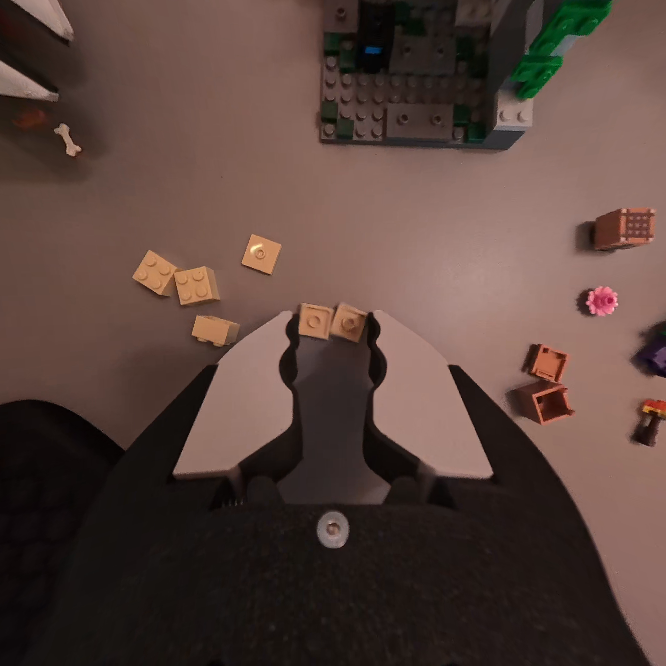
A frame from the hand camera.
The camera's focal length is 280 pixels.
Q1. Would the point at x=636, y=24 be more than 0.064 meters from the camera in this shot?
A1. yes

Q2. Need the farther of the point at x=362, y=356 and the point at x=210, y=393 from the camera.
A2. point at x=362, y=356

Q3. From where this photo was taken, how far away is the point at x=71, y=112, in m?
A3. 0.143

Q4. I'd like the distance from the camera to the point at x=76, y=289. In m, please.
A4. 0.146

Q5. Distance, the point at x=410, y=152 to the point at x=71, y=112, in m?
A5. 0.175

